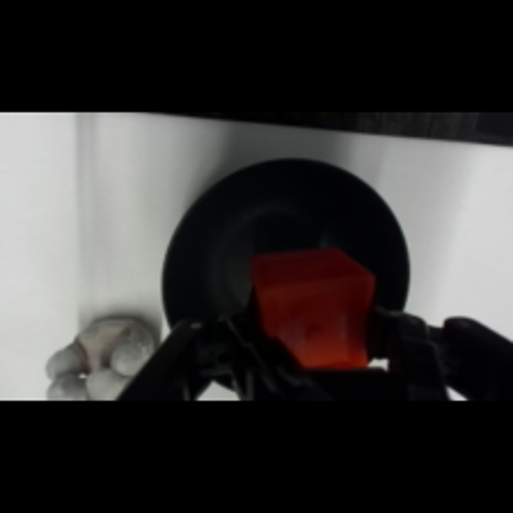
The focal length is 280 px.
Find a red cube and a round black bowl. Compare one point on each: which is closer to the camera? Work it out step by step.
Red cube: at (312, 308), depth ≈ 12.2 cm
Round black bowl: at (207, 246), depth ≈ 22.1 cm
Comparison: 12.2 < 22.1
Closer to the camera: red cube
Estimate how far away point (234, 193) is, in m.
0.196
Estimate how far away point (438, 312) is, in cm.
27.3
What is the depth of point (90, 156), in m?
0.219
